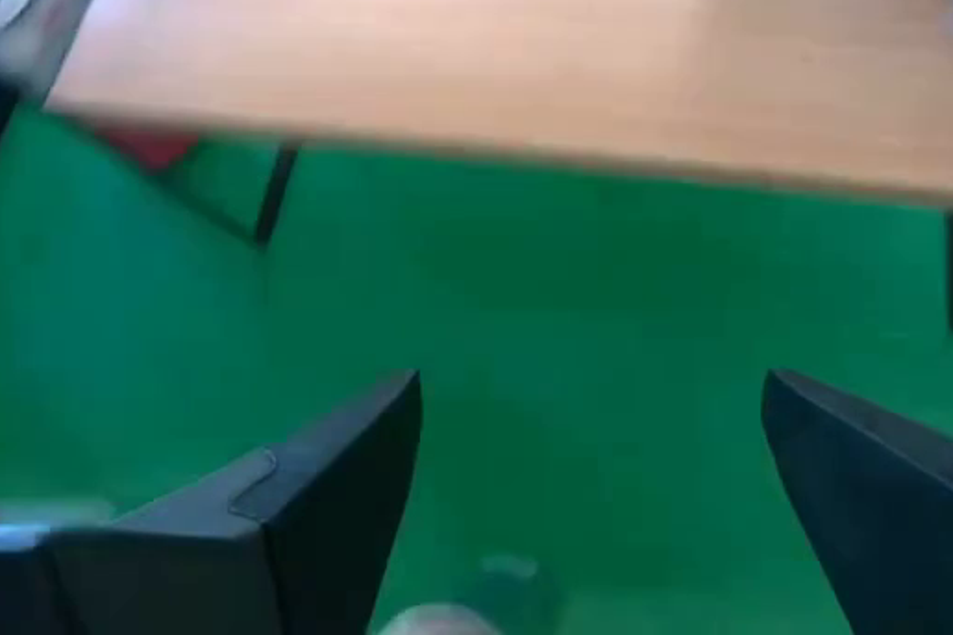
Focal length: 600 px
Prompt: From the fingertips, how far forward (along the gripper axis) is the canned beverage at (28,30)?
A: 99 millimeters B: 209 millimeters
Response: B

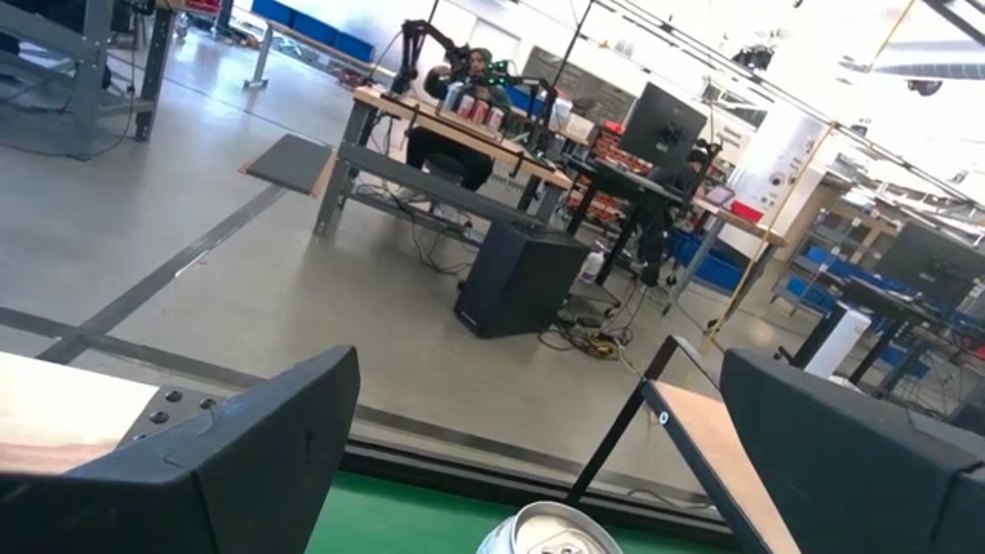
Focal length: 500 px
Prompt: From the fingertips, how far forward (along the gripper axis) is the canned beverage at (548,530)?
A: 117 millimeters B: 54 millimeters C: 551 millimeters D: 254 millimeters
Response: B

